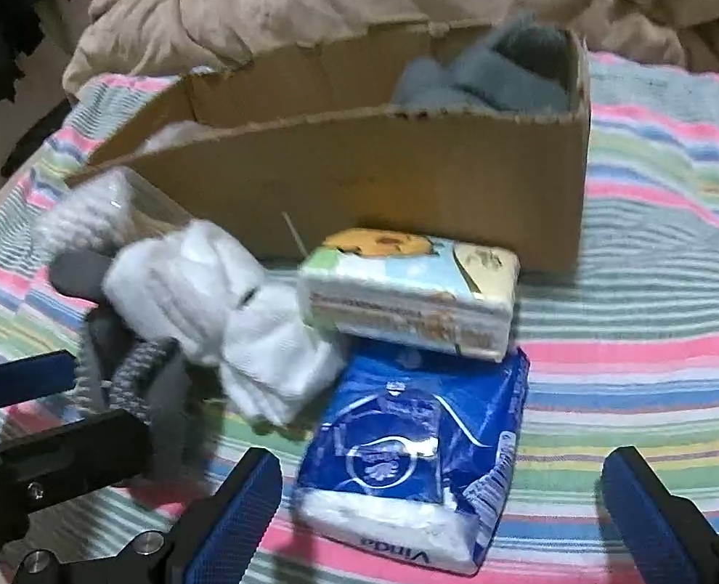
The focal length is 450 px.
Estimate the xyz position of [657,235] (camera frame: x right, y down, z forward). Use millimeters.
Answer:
(129, -28, 164)

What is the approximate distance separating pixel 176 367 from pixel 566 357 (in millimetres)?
132

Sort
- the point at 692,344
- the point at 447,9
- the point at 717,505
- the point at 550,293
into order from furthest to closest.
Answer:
the point at 447,9, the point at 550,293, the point at 692,344, the point at 717,505

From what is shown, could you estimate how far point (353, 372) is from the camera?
14.1 centimetres

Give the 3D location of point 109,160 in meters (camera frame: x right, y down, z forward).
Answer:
(-0.152, -0.080, 0.230)

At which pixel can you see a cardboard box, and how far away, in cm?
[418,163], 13.7 cm

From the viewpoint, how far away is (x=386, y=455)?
11.8cm

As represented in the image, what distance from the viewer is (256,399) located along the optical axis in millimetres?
141

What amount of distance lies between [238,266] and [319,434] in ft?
0.215

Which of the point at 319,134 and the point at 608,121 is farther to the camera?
the point at 608,121

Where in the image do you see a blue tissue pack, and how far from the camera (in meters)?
(418, 440), 0.118 meters

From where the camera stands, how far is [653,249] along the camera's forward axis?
0.159 m

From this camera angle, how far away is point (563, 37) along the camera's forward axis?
168mm

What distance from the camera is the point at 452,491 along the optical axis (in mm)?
107

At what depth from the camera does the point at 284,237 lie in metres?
0.186

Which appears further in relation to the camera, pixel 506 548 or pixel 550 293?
pixel 550 293

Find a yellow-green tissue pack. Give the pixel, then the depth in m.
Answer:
[412,294], 0.123 m

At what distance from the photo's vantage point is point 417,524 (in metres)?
0.105

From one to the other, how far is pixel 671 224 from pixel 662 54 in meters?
0.211

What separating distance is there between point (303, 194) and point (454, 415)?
0.095 metres
